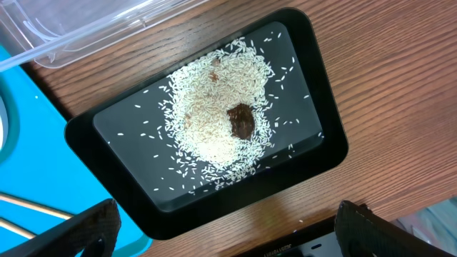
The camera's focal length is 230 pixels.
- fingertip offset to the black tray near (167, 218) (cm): left 8.4, then down 17.9, then forward 17.0
